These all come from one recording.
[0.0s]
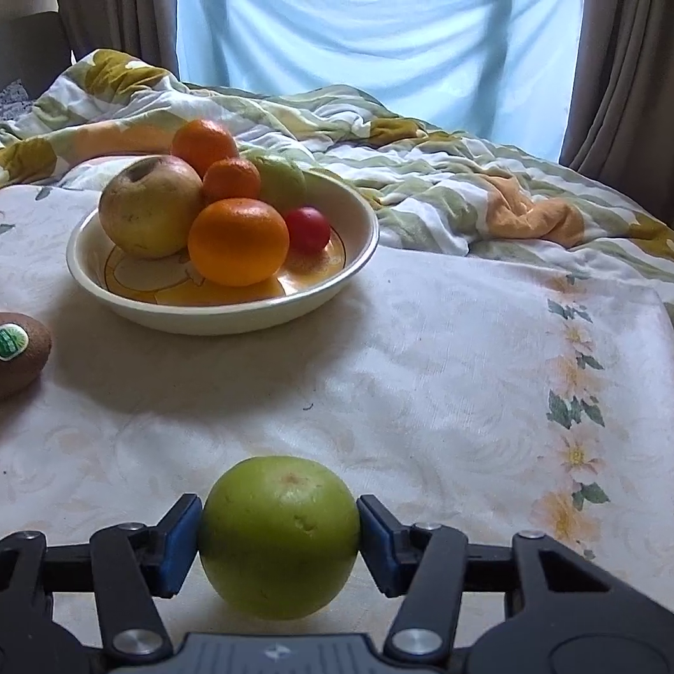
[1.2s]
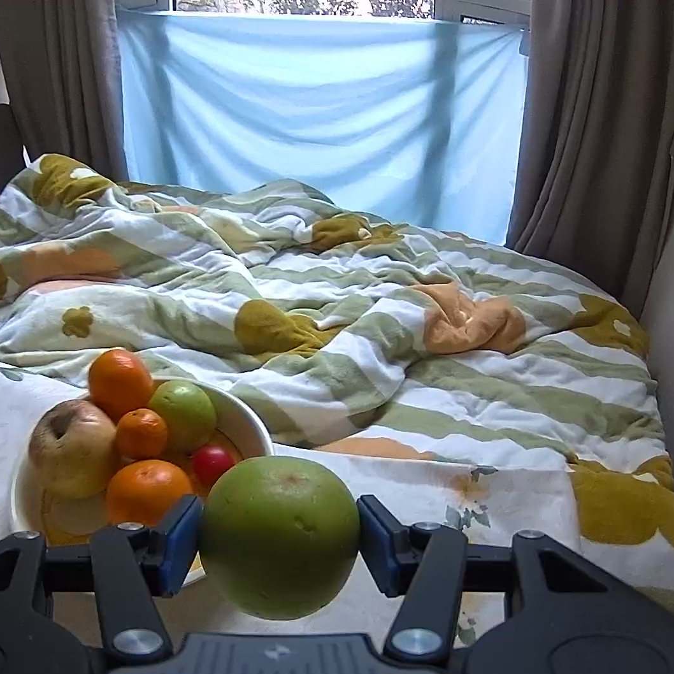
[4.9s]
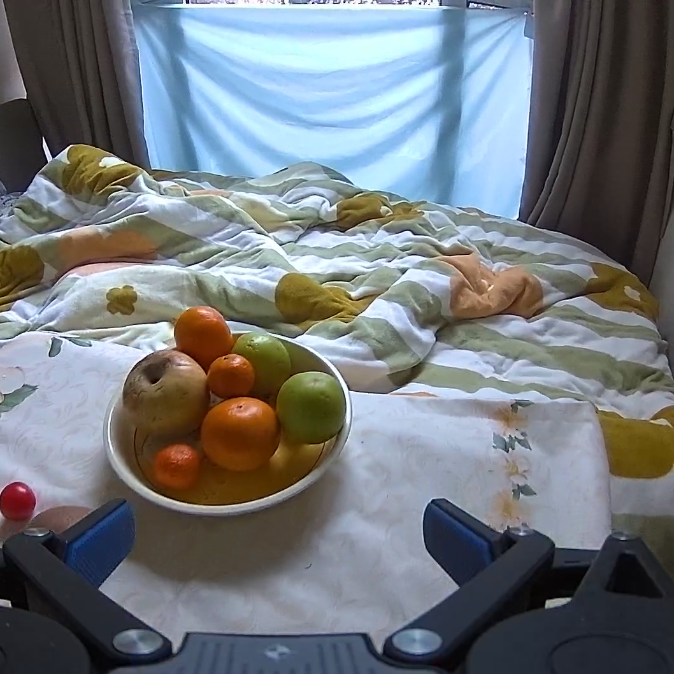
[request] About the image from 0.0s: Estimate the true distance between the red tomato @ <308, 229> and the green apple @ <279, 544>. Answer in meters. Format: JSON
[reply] {"answer_m": 0.227}
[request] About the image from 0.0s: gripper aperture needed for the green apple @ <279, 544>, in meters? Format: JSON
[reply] {"answer_m": 0.042}
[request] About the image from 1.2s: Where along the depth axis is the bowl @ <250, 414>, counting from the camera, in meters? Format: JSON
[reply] {"answer_m": 0.353}
